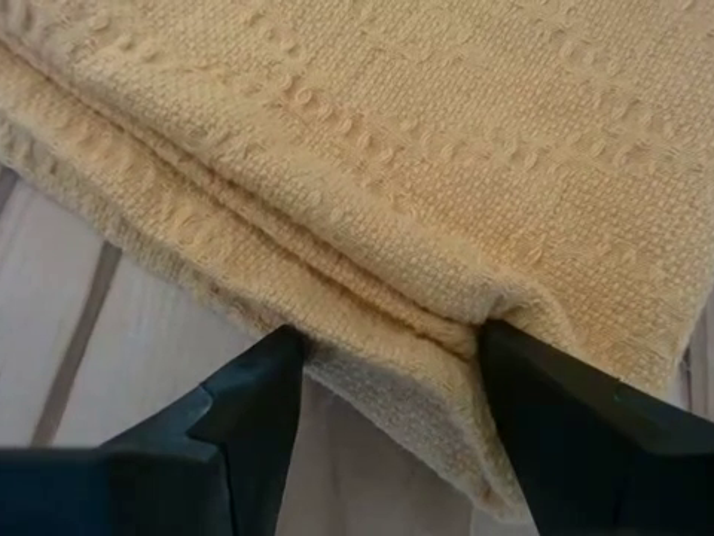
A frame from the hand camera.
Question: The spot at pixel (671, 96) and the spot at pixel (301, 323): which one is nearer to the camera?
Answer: spot at pixel (301, 323)

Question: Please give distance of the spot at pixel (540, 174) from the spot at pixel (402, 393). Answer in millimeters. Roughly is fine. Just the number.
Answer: 63

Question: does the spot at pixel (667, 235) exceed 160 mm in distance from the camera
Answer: No.

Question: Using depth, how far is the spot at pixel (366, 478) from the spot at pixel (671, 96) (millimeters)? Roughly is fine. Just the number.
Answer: 124

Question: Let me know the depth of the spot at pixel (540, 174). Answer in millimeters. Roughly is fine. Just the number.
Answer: 120

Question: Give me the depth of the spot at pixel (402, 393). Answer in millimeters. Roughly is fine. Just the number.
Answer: 106

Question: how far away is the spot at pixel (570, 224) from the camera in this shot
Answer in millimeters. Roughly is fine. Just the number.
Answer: 117

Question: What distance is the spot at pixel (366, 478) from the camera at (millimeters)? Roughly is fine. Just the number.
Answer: 112

